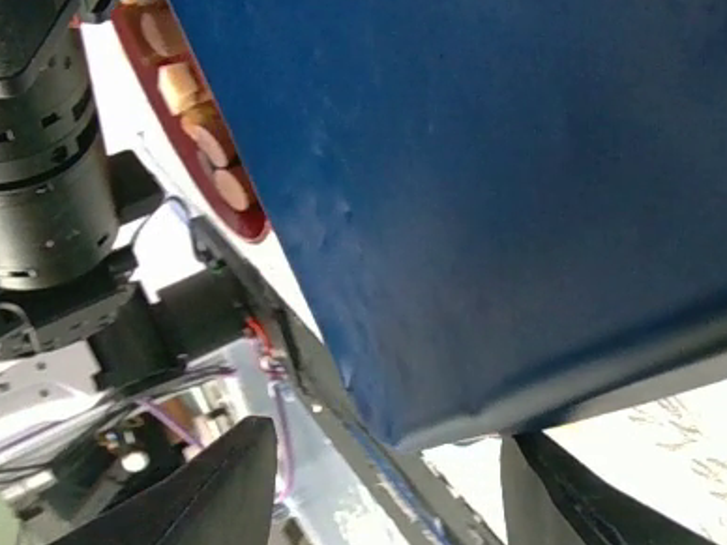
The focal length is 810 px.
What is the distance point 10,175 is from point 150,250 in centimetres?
61.7

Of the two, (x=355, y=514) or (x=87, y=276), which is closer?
(x=87, y=276)

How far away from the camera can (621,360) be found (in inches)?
4.18

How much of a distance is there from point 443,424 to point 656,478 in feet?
0.29

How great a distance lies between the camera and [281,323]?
0.57 metres

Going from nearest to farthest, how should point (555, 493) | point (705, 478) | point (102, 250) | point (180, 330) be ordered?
point (555, 493), point (705, 478), point (102, 250), point (180, 330)

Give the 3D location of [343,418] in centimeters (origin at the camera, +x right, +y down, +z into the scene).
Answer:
(-1.3, 9.6, 52.4)

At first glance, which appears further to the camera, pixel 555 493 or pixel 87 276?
pixel 87 276

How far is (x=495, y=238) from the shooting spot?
0.12 meters

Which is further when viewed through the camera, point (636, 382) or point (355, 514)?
point (355, 514)

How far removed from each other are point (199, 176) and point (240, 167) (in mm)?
64

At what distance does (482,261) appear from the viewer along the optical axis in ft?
0.41

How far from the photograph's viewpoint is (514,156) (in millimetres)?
111

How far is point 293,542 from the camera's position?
2742 millimetres

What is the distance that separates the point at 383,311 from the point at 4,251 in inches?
5.69

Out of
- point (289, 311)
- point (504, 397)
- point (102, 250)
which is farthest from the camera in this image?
point (289, 311)

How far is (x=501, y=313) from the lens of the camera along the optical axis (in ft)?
0.41

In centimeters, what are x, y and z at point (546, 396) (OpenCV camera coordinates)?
(2.8, 1.9, 12.4)

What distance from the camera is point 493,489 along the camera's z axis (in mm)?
328

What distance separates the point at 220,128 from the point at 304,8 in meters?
0.32

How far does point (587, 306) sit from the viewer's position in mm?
108

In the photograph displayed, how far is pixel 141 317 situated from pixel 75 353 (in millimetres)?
64

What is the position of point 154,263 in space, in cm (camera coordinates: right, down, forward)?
(-21.1, -0.8, 83.3)
